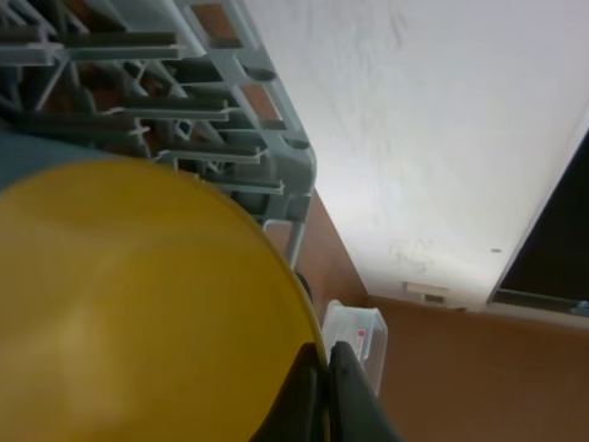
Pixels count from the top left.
Locate the bowl and estimate the distance from the camera (metres). (Use 'not visible' if it's out of view.) 96,307, 0.134 meters
What distance separates point 538,232 from the camera in metres? Leave out the unit. 0.717
Depth reading at point 338,258 in metres? Leave out the unit. 0.918
